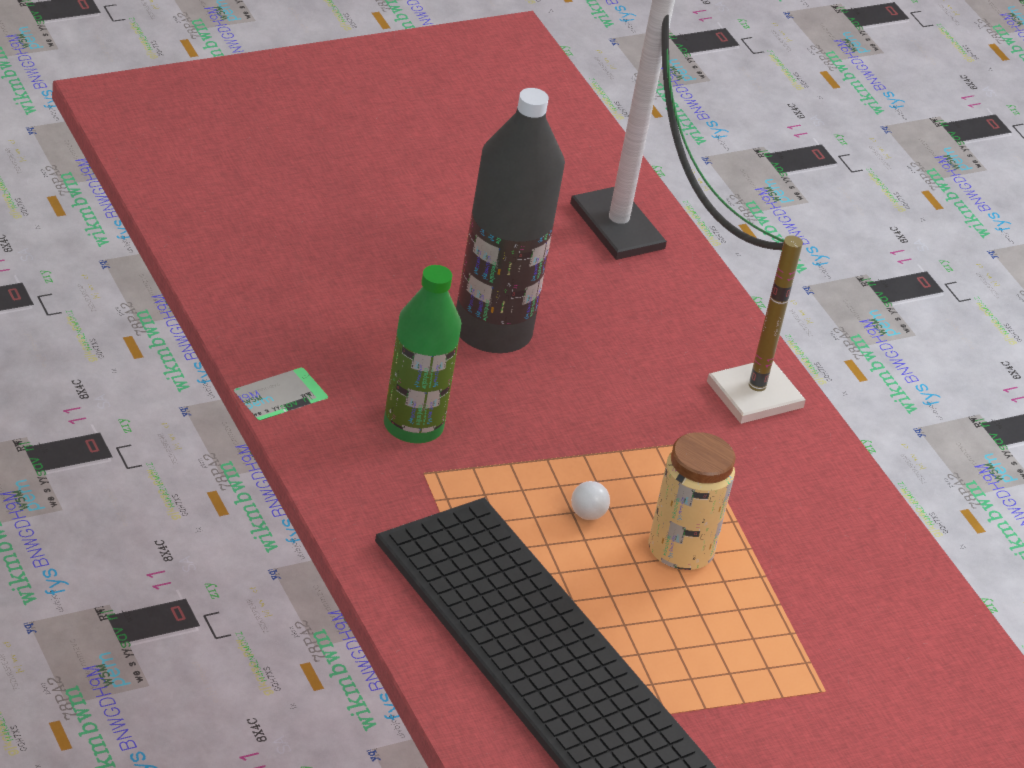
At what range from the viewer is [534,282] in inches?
131.38

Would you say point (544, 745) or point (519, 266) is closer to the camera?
point (544, 745)

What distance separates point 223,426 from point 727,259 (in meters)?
0.87

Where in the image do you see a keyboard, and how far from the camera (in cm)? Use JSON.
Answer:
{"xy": [536, 643], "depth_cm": 303.1}

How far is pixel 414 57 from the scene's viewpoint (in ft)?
12.42

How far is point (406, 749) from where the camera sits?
381.2 centimetres

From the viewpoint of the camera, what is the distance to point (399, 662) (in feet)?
9.88

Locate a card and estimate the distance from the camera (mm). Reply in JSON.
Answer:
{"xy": [280, 393], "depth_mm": 3283}

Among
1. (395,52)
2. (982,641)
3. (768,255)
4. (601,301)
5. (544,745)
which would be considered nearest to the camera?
(544,745)

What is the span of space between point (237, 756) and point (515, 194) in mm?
895

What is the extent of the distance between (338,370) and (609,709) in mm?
551

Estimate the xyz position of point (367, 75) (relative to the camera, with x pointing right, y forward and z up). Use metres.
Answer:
(-0.173, 3.744, 0.370)

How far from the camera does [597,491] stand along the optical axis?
3177 mm

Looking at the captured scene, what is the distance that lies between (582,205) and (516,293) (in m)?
0.28

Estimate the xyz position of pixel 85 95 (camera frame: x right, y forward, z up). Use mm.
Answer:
(-497, 3634, 336)

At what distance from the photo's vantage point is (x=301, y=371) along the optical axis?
3314 millimetres

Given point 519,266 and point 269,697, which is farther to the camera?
point 269,697

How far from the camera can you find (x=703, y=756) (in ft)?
9.69

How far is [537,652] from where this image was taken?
302.2 centimetres
